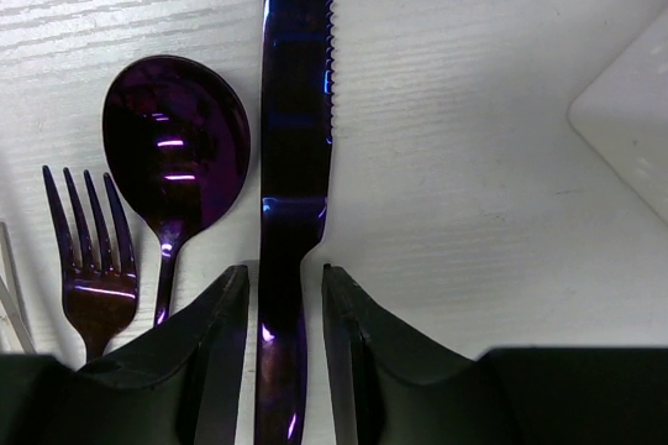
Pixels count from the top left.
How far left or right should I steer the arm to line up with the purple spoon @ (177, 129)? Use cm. Approximately 2.6cm left.
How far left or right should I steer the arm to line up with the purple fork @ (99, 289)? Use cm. Approximately 5.6cm left.
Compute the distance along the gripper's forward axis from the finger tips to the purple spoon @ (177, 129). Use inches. Approx. 0.3in.
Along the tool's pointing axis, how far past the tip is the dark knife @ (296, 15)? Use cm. Still 3.9cm.
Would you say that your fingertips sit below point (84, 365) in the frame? No.
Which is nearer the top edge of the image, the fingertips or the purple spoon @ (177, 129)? The purple spoon @ (177, 129) is nearer the top of the image than the fingertips.
